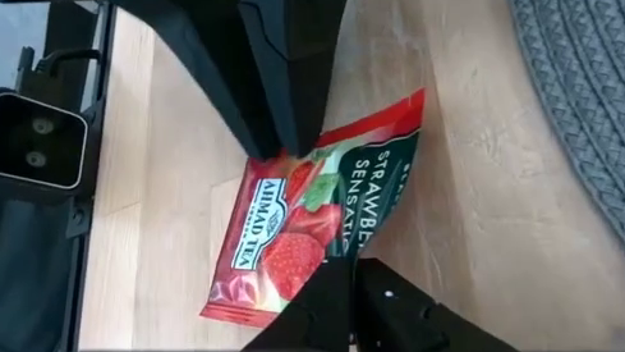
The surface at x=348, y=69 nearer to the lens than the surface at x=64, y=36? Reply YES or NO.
YES
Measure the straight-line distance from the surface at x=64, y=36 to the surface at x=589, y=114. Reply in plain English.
A straight line from the surface at x=64, y=36 to the surface at x=589, y=114 would be 11.7 inches long.
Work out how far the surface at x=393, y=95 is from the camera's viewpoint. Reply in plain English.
By my estimate, the surface at x=393, y=95 is 4.8 inches from the camera.
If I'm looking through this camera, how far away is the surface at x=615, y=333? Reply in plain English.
Seen from the camera, the surface at x=615, y=333 lies at a depth of 3.1 inches.
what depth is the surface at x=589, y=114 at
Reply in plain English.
The depth of the surface at x=589, y=114 is 3.6 inches.
